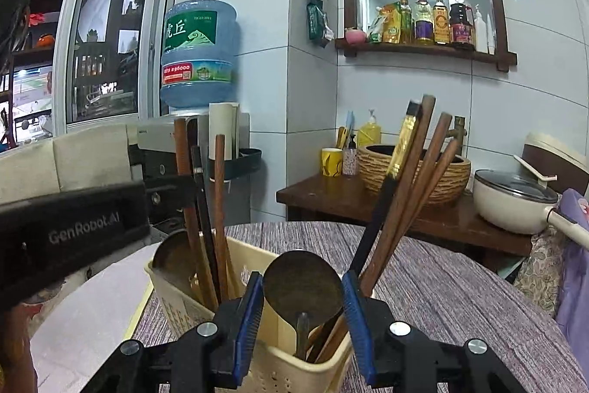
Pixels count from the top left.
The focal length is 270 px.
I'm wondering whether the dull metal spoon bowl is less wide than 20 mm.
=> no
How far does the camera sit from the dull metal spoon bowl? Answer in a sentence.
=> The distance between the camera and the dull metal spoon bowl comes out to 120 mm.
